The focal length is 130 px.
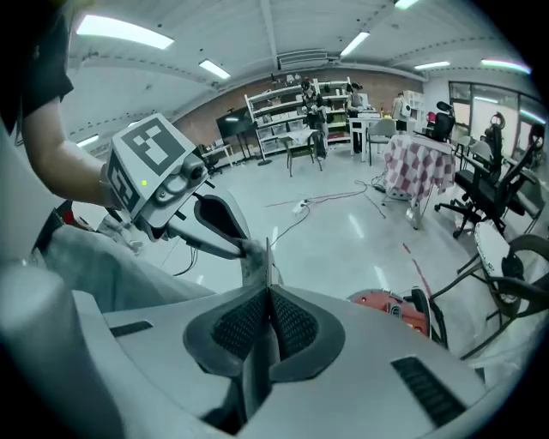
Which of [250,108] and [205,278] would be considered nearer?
[205,278]

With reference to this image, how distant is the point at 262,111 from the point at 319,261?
3820 mm

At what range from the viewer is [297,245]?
1028mm

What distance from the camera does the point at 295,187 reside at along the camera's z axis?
5.791 ft

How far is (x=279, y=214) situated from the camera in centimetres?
139.3

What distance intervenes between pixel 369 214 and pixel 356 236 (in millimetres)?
312

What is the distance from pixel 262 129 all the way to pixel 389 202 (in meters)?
3.483

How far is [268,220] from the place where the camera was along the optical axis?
4.487ft

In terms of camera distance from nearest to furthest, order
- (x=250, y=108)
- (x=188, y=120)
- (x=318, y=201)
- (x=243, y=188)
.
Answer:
(x=318, y=201), (x=243, y=188), (x=250, y=108), (x=188, y=120)

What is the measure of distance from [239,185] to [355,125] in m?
2.517

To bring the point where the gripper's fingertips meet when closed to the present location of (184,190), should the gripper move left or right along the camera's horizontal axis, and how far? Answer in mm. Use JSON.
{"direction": "left", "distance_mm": 99}

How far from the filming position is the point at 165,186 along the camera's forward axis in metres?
0.116

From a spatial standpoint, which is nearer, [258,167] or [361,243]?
[361,243]

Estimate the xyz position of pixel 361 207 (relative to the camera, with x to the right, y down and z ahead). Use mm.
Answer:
(876, -143, 1138)

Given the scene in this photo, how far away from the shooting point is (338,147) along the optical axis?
9.577ft

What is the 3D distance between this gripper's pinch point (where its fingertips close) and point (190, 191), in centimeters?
13.8

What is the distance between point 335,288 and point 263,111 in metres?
4.023

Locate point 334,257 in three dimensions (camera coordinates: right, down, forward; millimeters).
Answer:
(434, 257, 856)

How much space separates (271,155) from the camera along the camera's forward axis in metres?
3.666

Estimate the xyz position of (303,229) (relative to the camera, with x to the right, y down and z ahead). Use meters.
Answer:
(0.270, 0.070, 1.141)

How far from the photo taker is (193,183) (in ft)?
0.483

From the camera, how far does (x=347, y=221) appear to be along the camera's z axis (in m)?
1.056

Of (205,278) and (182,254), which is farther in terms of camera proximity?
(182,254)

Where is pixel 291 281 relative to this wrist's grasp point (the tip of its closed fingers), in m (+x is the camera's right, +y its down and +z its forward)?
(0.128, 0.349, 0.711)

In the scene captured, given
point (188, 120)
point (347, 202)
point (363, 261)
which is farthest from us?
point (188, 120)

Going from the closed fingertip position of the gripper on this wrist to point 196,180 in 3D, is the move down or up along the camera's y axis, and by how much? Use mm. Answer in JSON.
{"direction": "up", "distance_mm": 106}

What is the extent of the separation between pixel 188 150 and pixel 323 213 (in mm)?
1247
